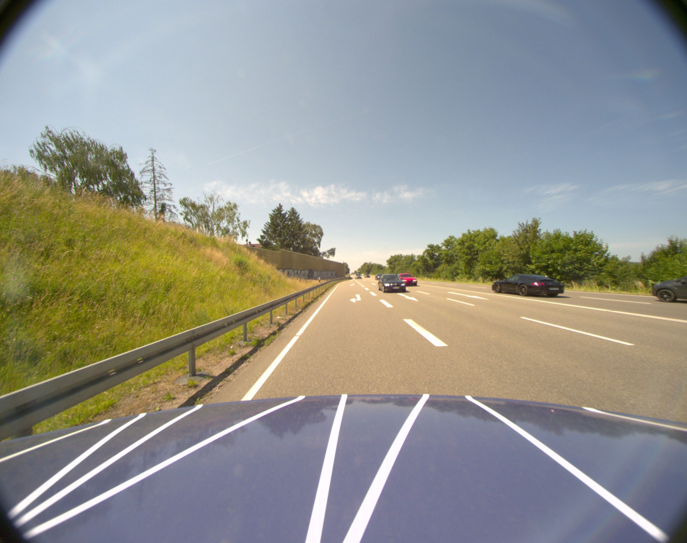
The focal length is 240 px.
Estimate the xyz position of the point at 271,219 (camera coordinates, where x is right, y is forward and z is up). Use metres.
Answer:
(-16.57, 54.24, 12.24)

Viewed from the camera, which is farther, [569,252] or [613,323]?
[569,252]

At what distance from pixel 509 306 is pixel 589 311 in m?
2.58

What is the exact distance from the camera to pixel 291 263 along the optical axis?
38.0 m

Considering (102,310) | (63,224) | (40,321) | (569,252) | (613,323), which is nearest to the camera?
(40,321)

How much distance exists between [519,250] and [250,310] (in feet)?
96.2

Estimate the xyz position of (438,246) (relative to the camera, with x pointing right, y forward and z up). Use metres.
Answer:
(24.04, 61.88, 7.05)

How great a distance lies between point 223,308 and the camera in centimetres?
1006

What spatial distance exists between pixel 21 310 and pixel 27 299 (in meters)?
0.39

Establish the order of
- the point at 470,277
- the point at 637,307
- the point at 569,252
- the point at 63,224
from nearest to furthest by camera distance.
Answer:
the point at 63,224 < the point at 637,307 < the point at 569,252 < the point at 470,277

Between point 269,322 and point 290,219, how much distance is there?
2072 inches

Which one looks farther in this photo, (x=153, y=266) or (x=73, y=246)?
(x=153, y=266)

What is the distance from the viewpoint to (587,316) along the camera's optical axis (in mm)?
8246

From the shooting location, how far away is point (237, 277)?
601 inches

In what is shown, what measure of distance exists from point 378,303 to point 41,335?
448 inches

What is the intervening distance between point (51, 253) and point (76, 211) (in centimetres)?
552

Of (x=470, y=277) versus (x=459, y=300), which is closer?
(x=459, y=300)

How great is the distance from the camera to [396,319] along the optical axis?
28.4 feet

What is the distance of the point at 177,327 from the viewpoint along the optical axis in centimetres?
691

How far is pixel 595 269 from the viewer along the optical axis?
73.0ft

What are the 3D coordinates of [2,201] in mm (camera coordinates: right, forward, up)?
(-9418, 6630, 1989)

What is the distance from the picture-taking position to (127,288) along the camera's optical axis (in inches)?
290

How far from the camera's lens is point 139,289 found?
285 inches
